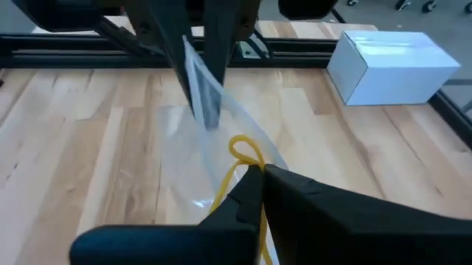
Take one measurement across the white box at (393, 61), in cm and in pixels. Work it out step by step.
Real span ≈ 12.3 cm
Edge pixels: (393, 32), (393, 104)
Span in pixels = 104 − 32 = 72 px
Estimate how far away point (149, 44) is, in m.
0.144
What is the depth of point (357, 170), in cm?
32.0
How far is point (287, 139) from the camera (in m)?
0.343
